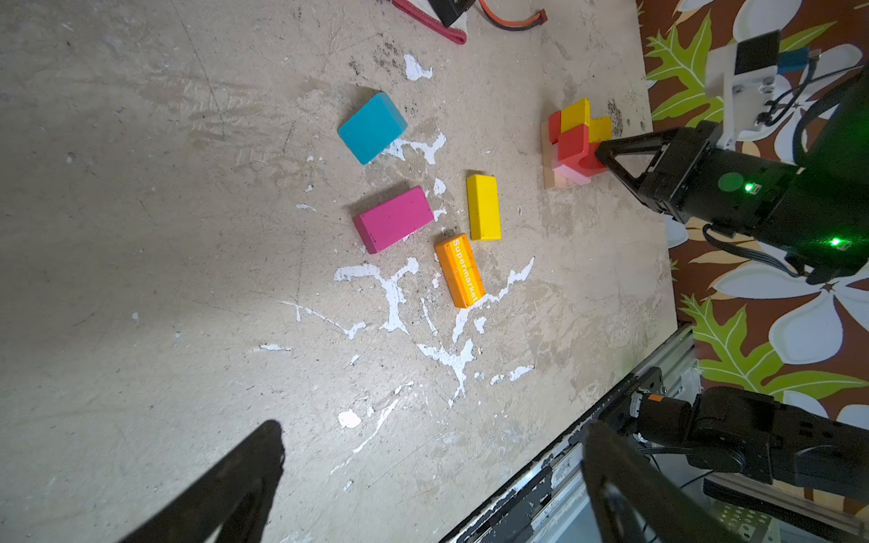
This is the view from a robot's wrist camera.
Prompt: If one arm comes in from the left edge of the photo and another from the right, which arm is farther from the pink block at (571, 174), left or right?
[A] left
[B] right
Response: [A] left

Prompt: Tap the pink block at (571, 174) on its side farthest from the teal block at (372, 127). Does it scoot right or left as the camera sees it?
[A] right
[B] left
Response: [B] left

